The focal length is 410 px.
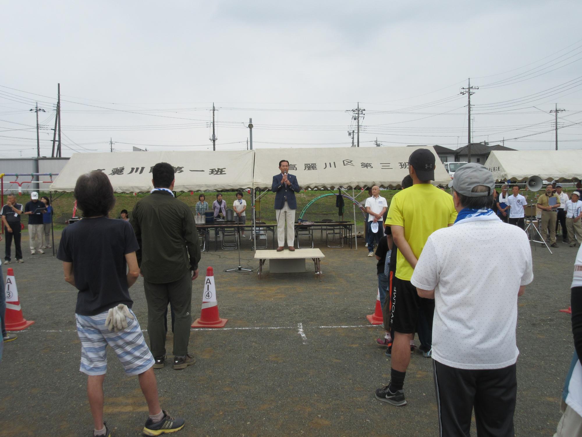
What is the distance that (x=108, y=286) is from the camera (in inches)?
106

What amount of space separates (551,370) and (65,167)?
584 inches

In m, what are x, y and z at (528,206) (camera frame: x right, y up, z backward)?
(8.66, 0.42, -14.98)

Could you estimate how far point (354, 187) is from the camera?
42.8ft

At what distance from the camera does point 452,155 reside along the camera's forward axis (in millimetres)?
60594

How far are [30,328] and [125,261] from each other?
3.71 m

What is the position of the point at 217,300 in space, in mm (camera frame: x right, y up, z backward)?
(-1234, -1376, -6891)

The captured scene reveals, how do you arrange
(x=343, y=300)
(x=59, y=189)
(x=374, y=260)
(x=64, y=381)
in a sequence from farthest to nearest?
(x=59, y=189)
(x=374, y=260)
(x=343, y=300)
(x=64, y=381)

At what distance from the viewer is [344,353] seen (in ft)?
14.5

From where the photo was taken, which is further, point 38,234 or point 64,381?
point 38,234

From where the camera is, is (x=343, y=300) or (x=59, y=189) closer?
(x=343, y=300)

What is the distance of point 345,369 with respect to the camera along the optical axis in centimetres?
400

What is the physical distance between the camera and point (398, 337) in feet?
10.5

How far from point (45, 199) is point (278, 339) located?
37.6ft

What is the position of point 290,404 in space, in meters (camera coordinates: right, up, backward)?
(-0.01, -1.51, -3.33)

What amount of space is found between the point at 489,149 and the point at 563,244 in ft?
188

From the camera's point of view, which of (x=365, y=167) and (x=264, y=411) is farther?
(x=365, y=167)

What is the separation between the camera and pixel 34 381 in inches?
151

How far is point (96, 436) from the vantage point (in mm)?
2777

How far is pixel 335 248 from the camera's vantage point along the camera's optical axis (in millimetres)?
14023

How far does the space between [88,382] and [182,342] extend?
1.33 meters

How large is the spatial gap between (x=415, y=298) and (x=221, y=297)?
4.59 meters

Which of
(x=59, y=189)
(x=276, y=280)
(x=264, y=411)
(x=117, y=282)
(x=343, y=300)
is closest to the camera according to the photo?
(x=117, y=282)
